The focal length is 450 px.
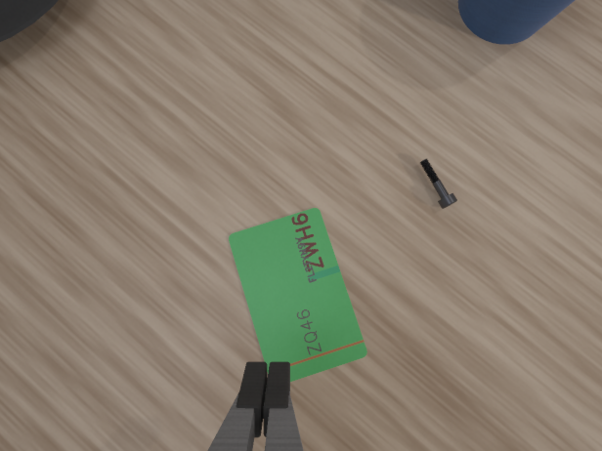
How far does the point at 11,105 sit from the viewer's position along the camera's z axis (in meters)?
0.265

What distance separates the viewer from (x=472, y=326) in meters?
0.243

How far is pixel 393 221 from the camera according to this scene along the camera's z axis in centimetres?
25.3

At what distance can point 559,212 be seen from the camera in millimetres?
254

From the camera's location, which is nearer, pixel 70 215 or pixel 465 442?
pixel 465 442

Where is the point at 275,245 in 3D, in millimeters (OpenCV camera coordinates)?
(-14, 11, 250)

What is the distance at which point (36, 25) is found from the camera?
0.275m

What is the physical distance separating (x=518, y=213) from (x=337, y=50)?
0.469 ft

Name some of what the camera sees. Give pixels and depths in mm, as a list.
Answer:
- bolt (438,185): 250 mm
- card (297,294): 245 mm

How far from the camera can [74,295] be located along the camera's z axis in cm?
24.5

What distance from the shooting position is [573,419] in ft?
0.769

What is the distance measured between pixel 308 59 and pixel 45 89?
159 millimetres

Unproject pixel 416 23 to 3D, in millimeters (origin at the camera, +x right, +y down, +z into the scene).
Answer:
(71, -124, 275)

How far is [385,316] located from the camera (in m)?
0.244

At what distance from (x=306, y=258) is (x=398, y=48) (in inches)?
5.51

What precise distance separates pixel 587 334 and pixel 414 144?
0.139 m
